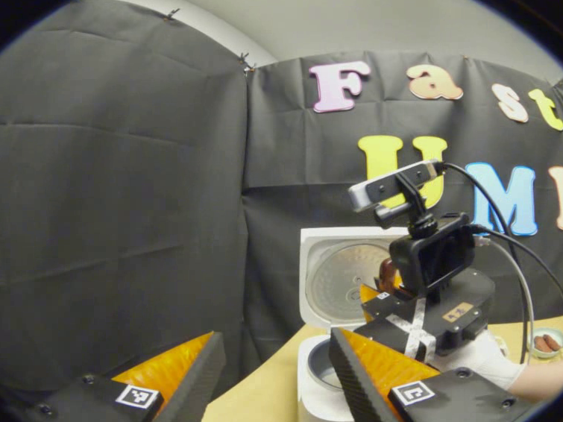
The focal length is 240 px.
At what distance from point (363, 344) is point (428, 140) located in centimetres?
96.6

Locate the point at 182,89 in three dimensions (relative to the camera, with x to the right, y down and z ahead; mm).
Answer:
(-385, -563, 775)

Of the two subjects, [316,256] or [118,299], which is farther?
[118,299]

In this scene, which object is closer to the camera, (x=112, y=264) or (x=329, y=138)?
(x=112, y=264)

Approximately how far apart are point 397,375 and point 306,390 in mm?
336

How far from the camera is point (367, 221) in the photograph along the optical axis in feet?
2.961

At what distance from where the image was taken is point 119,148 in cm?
57.3

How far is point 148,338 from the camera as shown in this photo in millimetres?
580

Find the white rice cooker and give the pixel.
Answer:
[321, 414]

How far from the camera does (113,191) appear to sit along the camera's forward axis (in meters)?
0.559

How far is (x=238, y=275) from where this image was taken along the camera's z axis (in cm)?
100.2

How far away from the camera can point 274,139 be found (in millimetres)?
1073

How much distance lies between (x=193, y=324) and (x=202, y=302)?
10.8 centimetres

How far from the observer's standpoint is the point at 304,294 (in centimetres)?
47.7

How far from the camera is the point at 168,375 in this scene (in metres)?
0.077

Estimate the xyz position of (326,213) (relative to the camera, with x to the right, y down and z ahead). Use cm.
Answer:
(18.7, 1.1, 96.7)

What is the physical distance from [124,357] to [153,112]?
36.46 inches

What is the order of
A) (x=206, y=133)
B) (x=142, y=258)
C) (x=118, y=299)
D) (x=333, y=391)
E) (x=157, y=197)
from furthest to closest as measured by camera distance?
1. (x=206, y=133)
2. (x=157, y=197)
3. (x=142, y=258)
4. (x=118, y=299)
5. (x=333, y=391)
